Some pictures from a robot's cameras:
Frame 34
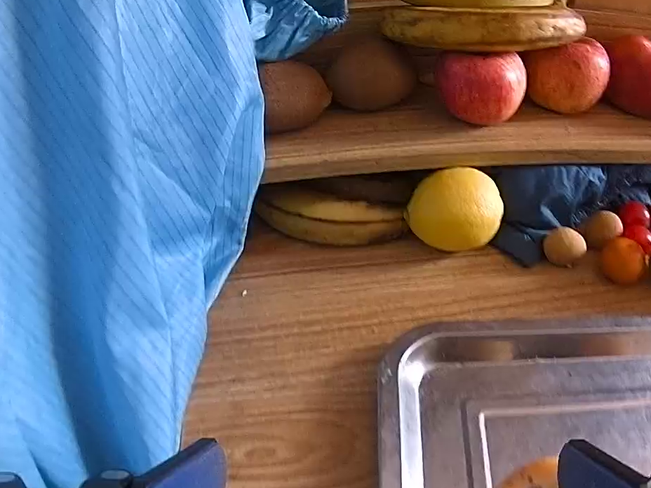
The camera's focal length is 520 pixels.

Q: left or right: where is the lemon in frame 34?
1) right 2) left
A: 1)
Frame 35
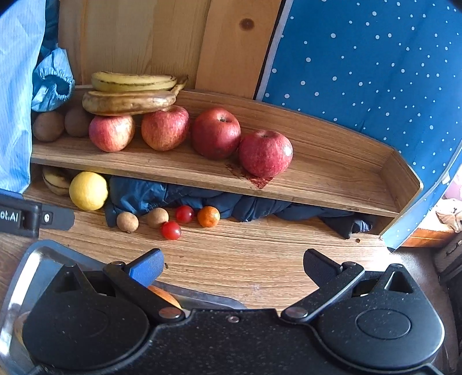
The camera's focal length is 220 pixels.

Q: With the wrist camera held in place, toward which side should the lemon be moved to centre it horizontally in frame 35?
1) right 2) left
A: 1)
